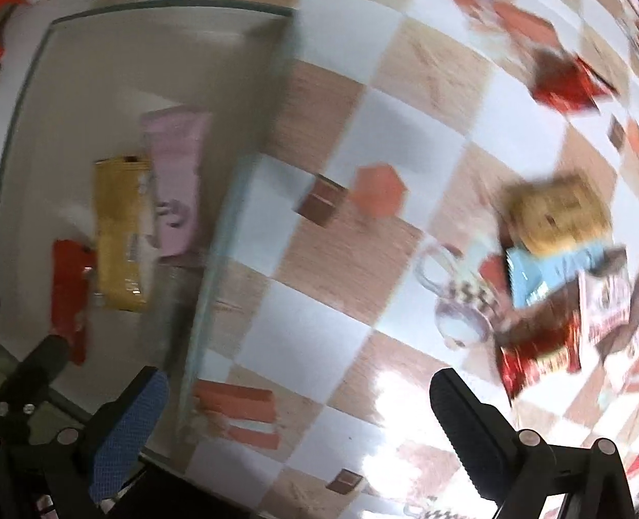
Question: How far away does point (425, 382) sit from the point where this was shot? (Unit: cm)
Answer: 16.2 centimeters

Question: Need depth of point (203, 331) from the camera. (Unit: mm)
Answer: 162 millimeters

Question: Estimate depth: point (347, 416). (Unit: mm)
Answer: 168 millimeters

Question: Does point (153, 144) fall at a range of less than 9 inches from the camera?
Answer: Yes

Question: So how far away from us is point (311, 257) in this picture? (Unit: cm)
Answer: 15.7 centimeters

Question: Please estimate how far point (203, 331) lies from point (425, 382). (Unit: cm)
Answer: 12.7 centimeters

